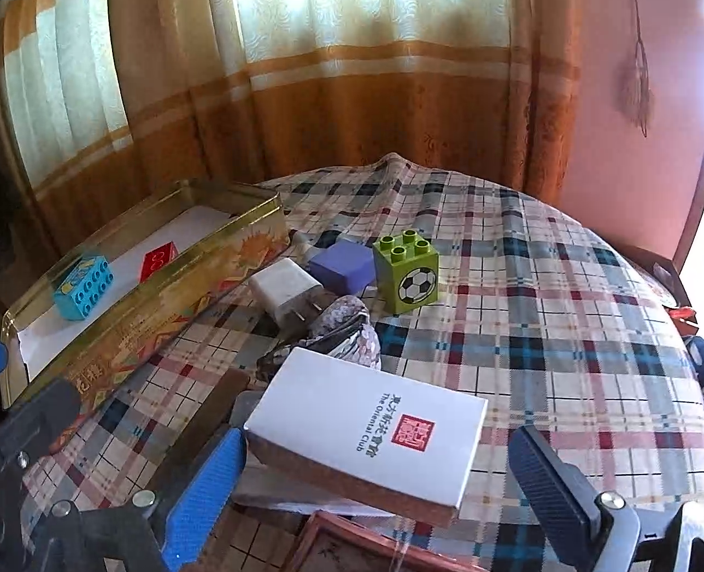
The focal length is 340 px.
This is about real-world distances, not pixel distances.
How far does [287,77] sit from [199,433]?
679 millimetres

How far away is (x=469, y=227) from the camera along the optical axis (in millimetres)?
283

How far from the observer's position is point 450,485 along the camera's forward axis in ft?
0.262

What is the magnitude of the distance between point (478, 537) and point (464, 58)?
2.302 feet

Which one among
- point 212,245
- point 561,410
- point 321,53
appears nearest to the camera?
point 561,410

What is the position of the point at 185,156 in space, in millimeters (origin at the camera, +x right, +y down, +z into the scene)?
(-400, -321, 696)

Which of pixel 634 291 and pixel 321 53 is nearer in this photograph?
pixel 634 291

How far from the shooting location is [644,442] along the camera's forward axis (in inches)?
4.02

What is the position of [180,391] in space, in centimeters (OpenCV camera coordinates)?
(-11.1, 6.3, 18.7)

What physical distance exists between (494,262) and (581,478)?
194 mm

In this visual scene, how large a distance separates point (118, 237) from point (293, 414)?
35.5 cm

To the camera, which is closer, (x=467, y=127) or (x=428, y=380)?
(x=428, y=380)

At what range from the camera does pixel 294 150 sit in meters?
0.687

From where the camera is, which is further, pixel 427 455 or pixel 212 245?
pixel 212 245

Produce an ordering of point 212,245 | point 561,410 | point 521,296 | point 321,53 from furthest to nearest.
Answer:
point 321,53
point 212,245
point 521,296
point 561,410

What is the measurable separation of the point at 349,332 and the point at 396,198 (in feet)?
0.726

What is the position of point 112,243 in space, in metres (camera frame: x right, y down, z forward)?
(-0.281, -0.060, 0.322)

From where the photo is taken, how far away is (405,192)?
1.154 feet

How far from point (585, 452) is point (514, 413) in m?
0.042

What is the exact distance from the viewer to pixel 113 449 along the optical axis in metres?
0.155

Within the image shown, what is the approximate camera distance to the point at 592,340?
16.1cm

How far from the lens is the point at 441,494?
0.257 ft

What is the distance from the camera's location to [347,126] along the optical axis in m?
0.617
